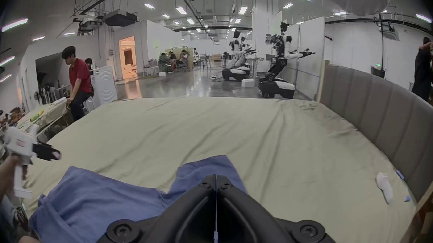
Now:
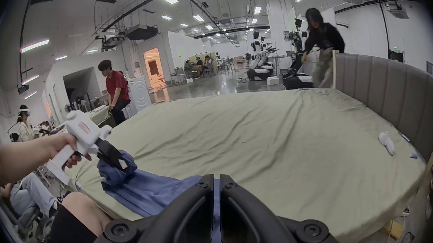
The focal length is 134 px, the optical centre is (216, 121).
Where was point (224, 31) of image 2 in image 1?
[205, 27]
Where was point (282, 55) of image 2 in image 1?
[261, 58]
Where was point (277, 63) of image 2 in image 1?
[254, 65]
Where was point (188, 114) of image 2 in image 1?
[136, 123]
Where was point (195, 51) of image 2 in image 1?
[172, 44]
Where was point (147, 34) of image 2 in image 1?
[126, 21]
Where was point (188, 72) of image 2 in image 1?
[162, 65]
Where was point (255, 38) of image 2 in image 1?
[235, 37]
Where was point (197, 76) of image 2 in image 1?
[171, 70]
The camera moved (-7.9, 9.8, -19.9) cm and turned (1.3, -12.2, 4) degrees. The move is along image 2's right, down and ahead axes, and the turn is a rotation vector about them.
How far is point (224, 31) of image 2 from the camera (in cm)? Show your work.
Same point in image 1: (205, 27)
Lens distortion: too large to triangulate
Depth: about 692.7 cm
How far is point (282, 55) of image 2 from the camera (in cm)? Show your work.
Same point in image 1: (261, 58)
Lens distortion: too large to triangulate
Depth: about 332.0 cm
